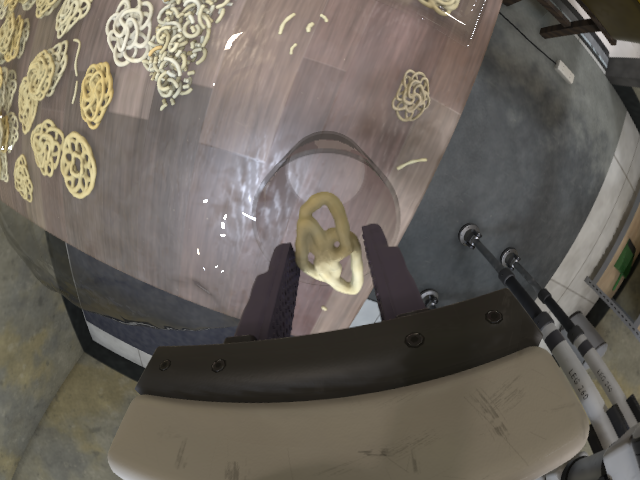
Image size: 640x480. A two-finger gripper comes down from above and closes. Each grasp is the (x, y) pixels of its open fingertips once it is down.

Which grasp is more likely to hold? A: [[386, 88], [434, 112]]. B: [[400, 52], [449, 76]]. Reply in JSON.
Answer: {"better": "A", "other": "misses"}

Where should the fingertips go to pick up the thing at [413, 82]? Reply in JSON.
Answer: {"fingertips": [[388, 84], [435, 109]]}

